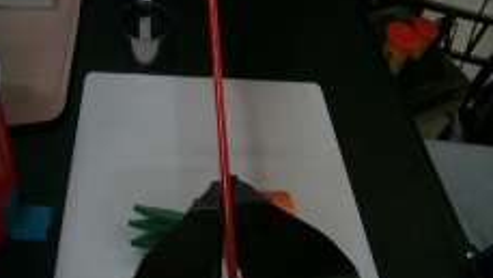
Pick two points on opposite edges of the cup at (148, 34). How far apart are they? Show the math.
True span ≈ 4.8 cm
Edges: (128, 34), (166, 34)
Span in the image = 166 − 128 = 38 px
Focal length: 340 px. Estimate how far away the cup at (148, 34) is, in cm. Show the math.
Depth = focal length × true span / span in the image = 340 × 4.8 / 38 = 42.9 cm
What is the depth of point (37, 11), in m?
0.423
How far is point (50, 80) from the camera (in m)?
0.372
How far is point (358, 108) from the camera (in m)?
0.422
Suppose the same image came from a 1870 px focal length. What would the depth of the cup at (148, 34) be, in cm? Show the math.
Depth = focal length × true span / span in the image = 1870 × 4.8 / 38 = 236.2 cm
